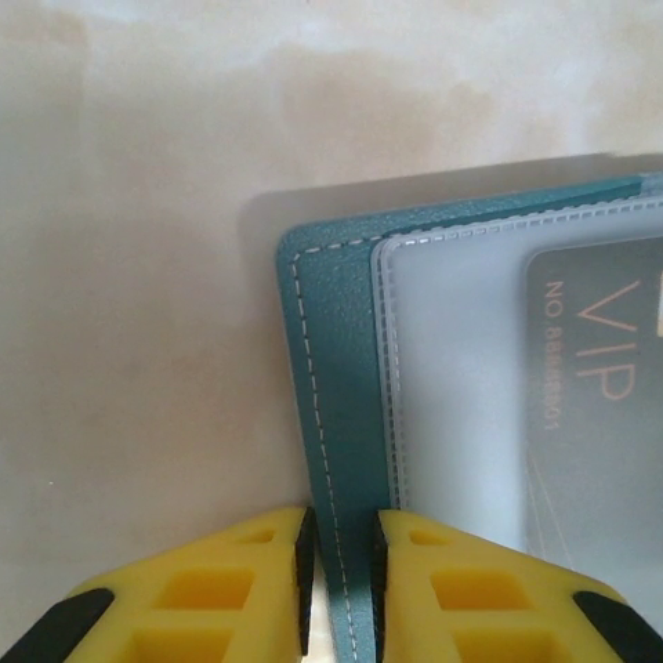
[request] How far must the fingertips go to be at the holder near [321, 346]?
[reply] 0.035 meters
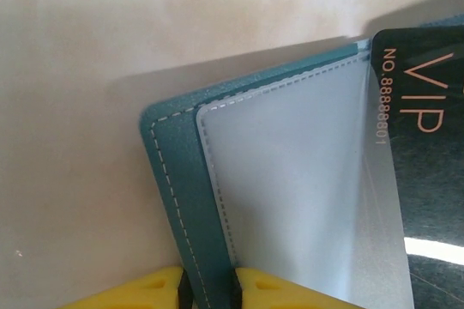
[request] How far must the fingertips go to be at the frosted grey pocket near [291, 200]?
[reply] 0.032 meters
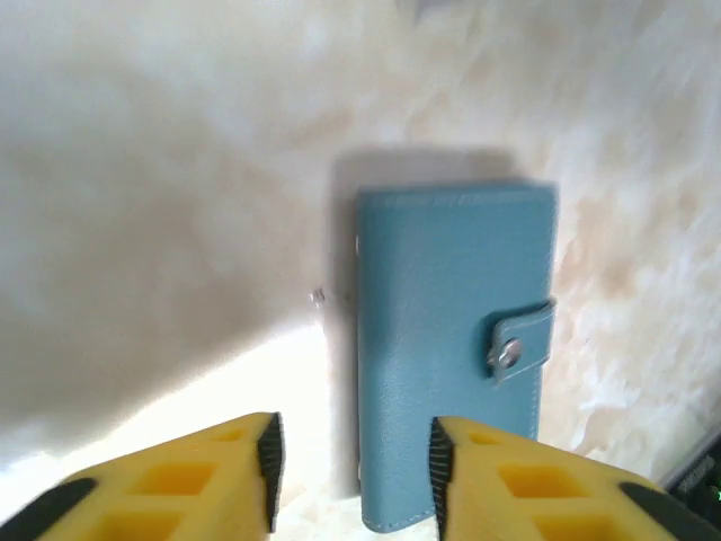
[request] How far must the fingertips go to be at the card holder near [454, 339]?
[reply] 0.052 meters
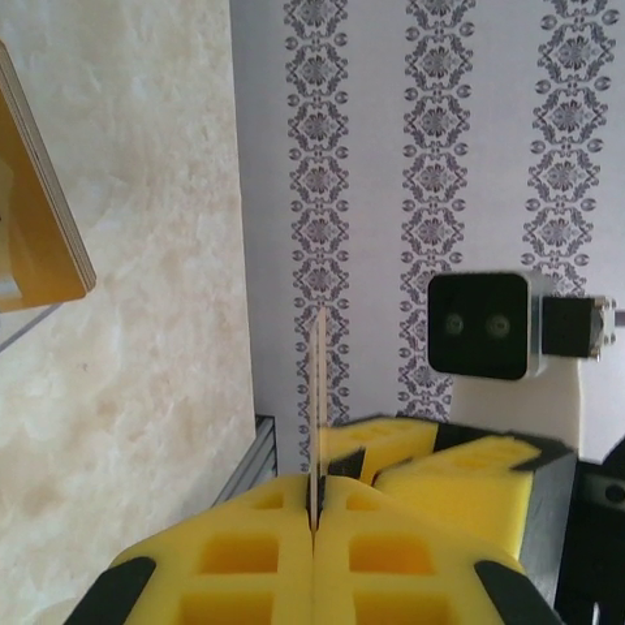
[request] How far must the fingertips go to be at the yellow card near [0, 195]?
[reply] 0.143 meters
